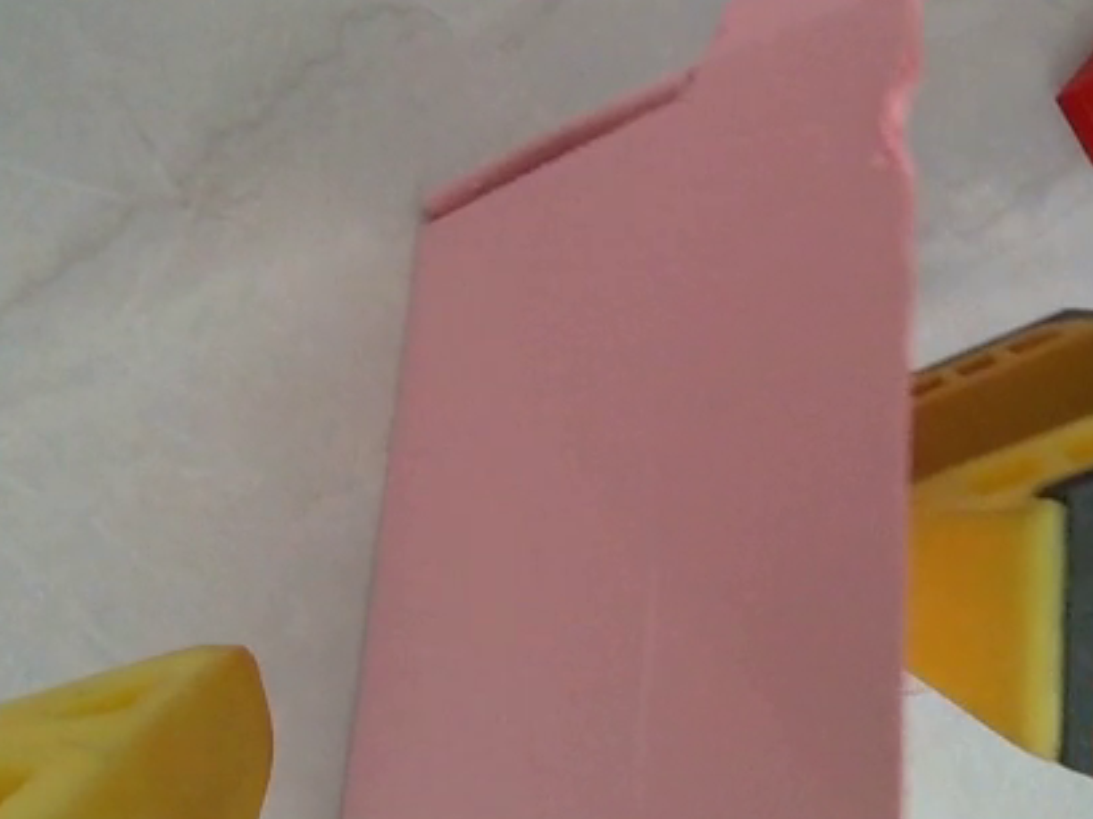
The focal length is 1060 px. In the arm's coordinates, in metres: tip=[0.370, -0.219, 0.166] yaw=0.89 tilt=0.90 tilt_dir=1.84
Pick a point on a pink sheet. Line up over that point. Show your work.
Pink sheet: at (630, 718)
Spot straight below the gripper: (253, 628)
Offset right in the picture ≈ 0.021 m
Offset up in the picture ≈ -0.007 m
Picture right, in the arm's axes = (cos(yaw), sin(yaw)) = (cos(0.89), sin(0.89)) = (0.629, 0.777)
Picture up, in the arm's axes = (-sin(yaw), cos(yaw)) = (-0.777, 0.629)
Move = offset right × picture right + offset up × picture up = 0.021 × (0.629, 0.777) + (-0.007) × (-0.777, 0.629) = (0.019, 0.012) m
Goal = tip + move = (0.370, -0.219) + (0.019, 0.012) = (0.389, -0.207) m
Distance to move = √(0.019² + 0.012²) = 0.022 m
Lined up before the move (within 0.02 m)? 0.022 ≥ 0.02, so no
